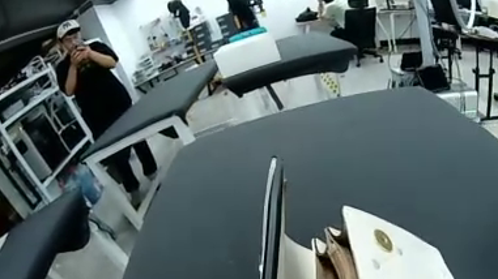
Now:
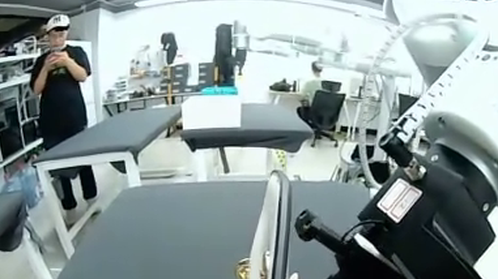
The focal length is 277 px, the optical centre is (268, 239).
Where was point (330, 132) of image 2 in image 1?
[371, 49]
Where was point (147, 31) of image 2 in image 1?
[151, 8]
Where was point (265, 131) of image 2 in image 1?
[308, 57]
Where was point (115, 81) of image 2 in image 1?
[139, 62]
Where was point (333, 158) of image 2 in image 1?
[383, 72]
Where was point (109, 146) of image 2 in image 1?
[153, 117]
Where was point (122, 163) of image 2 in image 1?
[171, 129]
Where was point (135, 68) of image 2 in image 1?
[154, 43]
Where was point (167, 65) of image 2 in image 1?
[185, 30]
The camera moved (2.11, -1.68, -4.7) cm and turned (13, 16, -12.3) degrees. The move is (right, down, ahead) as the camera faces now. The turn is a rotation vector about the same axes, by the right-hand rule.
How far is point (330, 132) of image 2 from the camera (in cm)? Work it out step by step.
Match in image 1: (371, 49)
Lens distortion: too large to triangulate
Estimated depth ≈ 451.6 cm
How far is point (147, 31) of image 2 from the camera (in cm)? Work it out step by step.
Match in image 1: (151, 8)
Lens distortion: too large to triangulate
Estimated depth ≈ 390.8 cm
